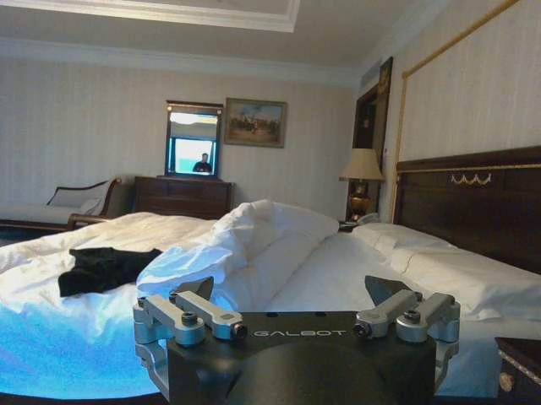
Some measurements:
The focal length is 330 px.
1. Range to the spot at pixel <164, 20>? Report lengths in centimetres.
328 cm
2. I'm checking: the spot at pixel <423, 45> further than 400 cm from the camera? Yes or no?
No
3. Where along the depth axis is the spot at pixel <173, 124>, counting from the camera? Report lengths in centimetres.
424 cm
